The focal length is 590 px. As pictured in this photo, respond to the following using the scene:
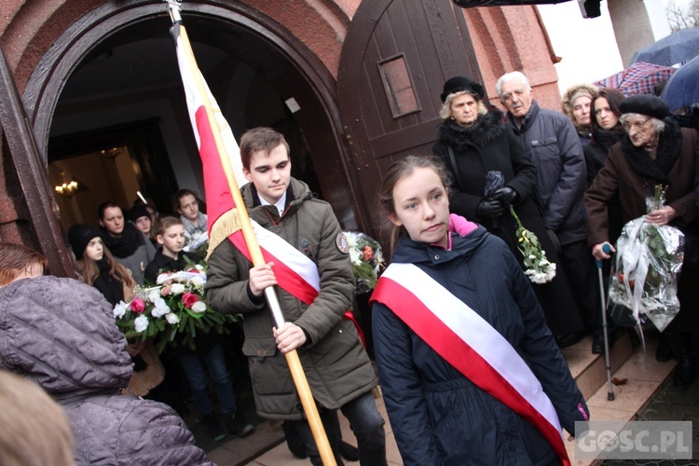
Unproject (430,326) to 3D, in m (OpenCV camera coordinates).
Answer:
(0.28, 0.32, 2.01)

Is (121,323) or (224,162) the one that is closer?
(224,162)

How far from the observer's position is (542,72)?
6.16 m

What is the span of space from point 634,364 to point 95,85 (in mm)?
6683

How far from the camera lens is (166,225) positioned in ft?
15.2

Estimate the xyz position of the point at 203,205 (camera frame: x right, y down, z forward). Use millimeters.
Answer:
(-1769, -333, 7148)

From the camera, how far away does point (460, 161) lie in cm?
393

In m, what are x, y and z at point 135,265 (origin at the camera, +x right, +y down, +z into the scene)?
(-1.84, 0.28, 5.06)

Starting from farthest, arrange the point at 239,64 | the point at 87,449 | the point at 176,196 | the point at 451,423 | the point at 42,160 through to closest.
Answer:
the point at 239,64 → the point at 176,196 → the point at 42,160 → the point at 451,423 → the point at 87,449

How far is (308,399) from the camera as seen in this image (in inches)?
94.0

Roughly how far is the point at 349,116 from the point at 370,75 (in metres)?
0.39

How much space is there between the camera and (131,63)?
23.2ft

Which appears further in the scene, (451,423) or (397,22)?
(397,22)

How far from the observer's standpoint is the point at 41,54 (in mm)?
3859

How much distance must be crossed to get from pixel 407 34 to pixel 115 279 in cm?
302

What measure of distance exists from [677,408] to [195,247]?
386cm

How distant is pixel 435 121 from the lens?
487 centimetres

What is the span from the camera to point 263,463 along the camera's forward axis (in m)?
4.02

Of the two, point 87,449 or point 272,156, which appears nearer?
point 87,449

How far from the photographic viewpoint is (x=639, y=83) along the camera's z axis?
218 inches

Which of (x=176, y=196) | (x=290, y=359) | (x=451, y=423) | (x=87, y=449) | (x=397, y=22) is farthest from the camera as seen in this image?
(x=176, y=196)

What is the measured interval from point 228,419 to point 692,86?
397 cm

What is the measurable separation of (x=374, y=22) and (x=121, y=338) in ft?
12.5
